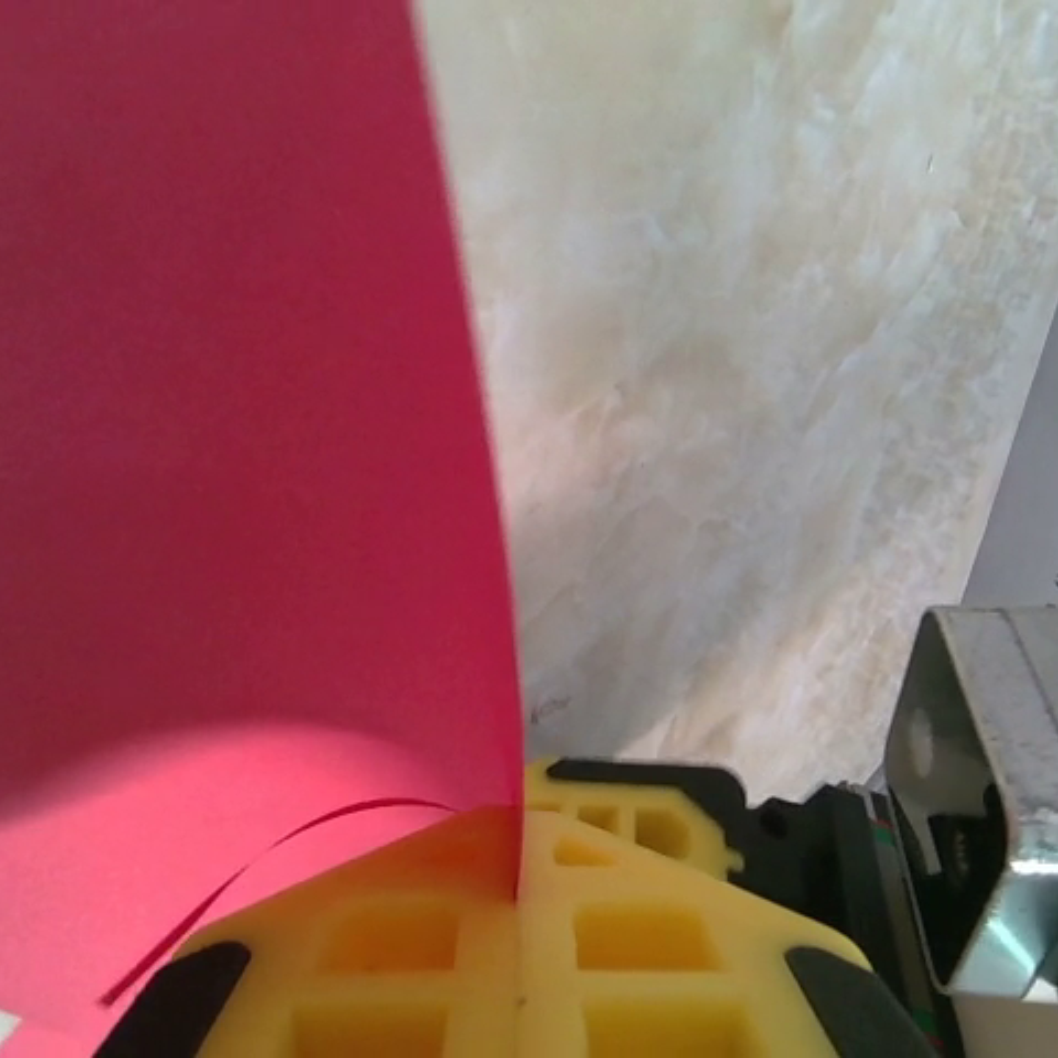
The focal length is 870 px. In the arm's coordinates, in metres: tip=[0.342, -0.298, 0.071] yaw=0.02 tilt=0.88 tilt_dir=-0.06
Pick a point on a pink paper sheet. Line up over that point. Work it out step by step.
Pink paper sheet: pixel (164, 596)
Going straight down, the gripper lands at: (250, 673)
Error right in the image ≈ -0.009 m
Error up in the image ≈ 0.017 m
Image right, in the arm's axes = (cos(yaw), sin(yaw)) = (cos(0.02), sin(0.02)) = (1.000, 0.020)
Image up, in the arm's axes = (-sin(yaw), cos(yaw)) = (-0.020, 1.000)
Move = error right * image right + error up * image up = -0.009 * (1.000, 0.020) + 0.017 * (-0.020, 1.000) = (-0.009, 0.017) m
Goal = tip + move = (0.342, -0.298) + (-0.009, 0.017) = (0.333, -0.281) m
Length of the move = sqrt((-0.009)^2 + 0.017^2) = 0.019 m
Lined up to begin with (within 0.02 m)? 0.019 < 0.02, so yes
